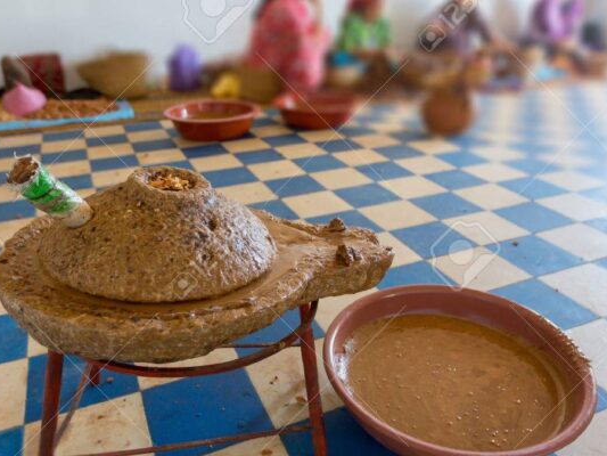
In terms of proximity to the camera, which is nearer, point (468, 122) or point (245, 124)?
point (468, 122)

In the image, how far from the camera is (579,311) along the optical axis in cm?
177

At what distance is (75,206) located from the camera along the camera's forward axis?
930 mm

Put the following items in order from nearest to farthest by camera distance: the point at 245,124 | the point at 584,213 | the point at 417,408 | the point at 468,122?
the point at 417,408 < the point at 468,122 < the point at 584,213 < the point at 245,124

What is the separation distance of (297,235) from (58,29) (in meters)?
3.20

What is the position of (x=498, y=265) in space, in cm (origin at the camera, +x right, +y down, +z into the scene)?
(85, 16, 210)

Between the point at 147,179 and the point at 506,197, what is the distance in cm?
229

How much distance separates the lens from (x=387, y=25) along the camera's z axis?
1567 millimetres

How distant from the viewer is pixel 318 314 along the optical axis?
180 centimetres

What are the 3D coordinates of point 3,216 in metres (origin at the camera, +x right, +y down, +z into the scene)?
(-1.50, -0.06, 2.57)

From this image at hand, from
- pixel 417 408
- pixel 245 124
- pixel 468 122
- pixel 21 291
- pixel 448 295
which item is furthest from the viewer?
pixel 245 124

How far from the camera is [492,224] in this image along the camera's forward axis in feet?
8.09

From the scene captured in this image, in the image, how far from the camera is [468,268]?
2.09 m

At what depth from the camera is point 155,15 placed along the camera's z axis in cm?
308

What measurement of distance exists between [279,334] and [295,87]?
7.67ft

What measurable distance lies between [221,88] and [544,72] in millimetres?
2856

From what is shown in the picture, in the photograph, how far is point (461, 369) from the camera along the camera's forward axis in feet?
4.02

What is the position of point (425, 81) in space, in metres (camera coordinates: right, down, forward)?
(0.37, -0.45, 1.47)

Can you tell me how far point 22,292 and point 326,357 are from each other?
644mm

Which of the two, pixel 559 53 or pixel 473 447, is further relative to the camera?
pixel 559 53

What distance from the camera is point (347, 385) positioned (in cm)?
119

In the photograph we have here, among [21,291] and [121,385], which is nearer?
[21,291]

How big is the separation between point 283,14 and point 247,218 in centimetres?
264
